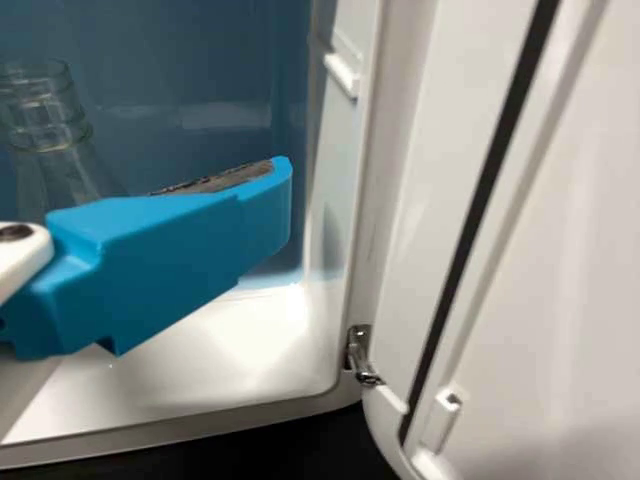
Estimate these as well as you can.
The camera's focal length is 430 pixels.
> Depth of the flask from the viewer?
About 20 cm from the camera.
